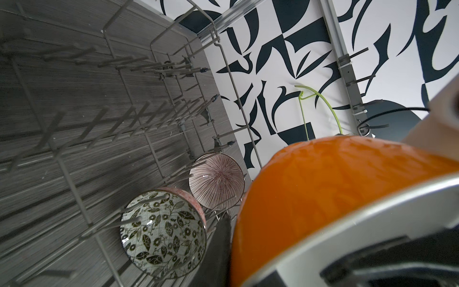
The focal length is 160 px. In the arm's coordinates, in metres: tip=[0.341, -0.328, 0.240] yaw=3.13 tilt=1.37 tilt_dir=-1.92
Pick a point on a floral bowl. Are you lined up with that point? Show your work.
Floral bowl: at (162, 232)
Spot straight below the gripper: (68, 256)
Error right in the picture: about 0.095 m
Error up in the picture: about 0.037 m
Picture right, in the arm's axes = (cos(yaw), sin(yaw)) = (cos(3.13), sin(3.13)) = (-1.000, 0.012)
Picture up, in the arm's axes = (-sin(yaw), cos(yaw)) = (-0.012, -1.000)
Move = error right * picture right + error up * picture up = 0.095 * (-1.000, 0.012) + 0.037 * (-0.012, -1.000) = (-0.095, -0.036) m
New position = tip + move = (0.341, -0.328) + (-0.095, -0.036) = (0.246, -0.364) m
Distance to move = sqrt((-0.095)^2 + (-0.036)^2) = 0.102 m
Lined up (within 0.02 m)? 0.102 >= 0.02, so no
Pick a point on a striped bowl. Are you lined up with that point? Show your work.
Striped bowl: at (215, 180)
Spot straight below the gripper: (68, 256)
Error right in the picture: about 0.171 m
Error up in the picture: about 0.145 m
Picture right, in the arm's axes = (cos(yaw), sin(yaw)) = (cos(3.13), sin(3.13)) = (-1.000, 0.012)
Picture up, in the arm's axes = (-sin(yaw), cos(yaw)) = (-0.012, -1.000)
Move = error right * picture right + error up * picture up = 0.171 * (-1.000, 0.012) + 0.145 * (-0.012, -1.000) = (-0.173, -0.143) m
New position = tip + move = (0.341, -0.328) + (-0.173, -0.143) = (0.168, -0.471) m
Distance to move = sqrt((-0.173)^2 + (-0.143)^2) = 0.224 m
Lined up (within 0.02 m)? 0.224 >= 0.02, so no
